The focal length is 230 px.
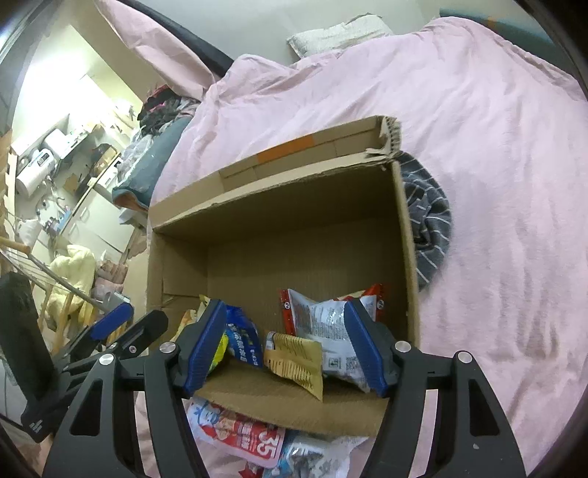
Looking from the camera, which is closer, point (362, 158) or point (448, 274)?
point (362, 158)

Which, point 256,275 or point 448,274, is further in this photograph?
point 256,275

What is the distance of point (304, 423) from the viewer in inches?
4.99

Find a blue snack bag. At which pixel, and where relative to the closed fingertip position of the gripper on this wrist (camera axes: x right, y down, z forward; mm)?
(243, 338), offset (-48, 68, 106)

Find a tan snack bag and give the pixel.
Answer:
(294, 359)

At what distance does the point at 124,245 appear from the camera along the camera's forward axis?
215.3 centimetres

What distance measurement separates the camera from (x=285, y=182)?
0.539 ft

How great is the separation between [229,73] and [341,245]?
870mm

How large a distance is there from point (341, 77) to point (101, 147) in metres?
2.920

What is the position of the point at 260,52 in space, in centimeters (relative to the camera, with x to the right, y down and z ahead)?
(-15.4, -121.6, 104.4)

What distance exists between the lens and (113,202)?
0.425 m

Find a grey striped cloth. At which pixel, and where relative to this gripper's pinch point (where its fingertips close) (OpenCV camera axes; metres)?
[430,221], offset (0.150, -0.061, 0.071)

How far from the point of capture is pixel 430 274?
0.196 m

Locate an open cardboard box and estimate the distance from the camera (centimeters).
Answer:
(279, 221), 23.9 centimeters

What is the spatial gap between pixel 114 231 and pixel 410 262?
9.247ft

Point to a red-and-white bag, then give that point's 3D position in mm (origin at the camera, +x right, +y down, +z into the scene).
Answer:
[323,331], at (32, 70, 174)

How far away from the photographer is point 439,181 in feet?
0.827

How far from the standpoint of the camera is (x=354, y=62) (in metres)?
0.573

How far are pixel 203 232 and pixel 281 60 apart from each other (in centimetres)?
139.8

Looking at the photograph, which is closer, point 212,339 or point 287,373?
point 212,339

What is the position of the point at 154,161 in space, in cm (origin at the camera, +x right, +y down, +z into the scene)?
(-35.3, -22.7, 51.2)

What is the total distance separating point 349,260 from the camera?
230 mm
